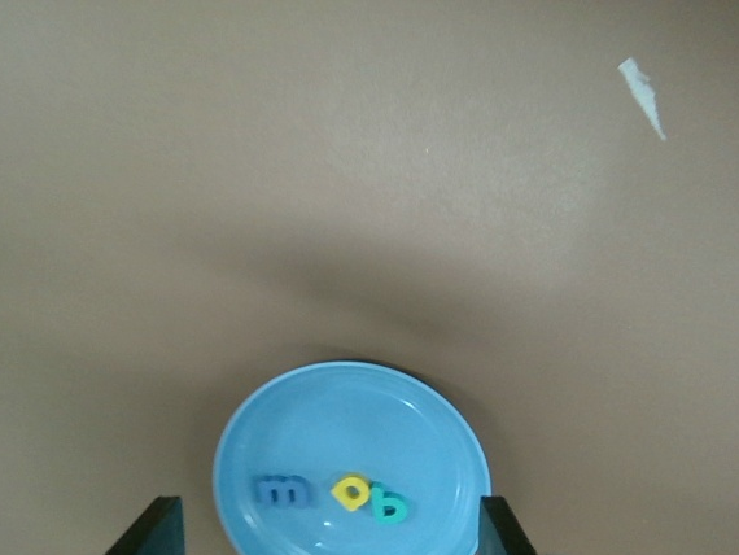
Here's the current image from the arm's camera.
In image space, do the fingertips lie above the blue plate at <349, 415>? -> No.
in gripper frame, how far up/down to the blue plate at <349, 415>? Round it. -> Go 3 cm down.
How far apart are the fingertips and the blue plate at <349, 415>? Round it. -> That's about 20 cm.
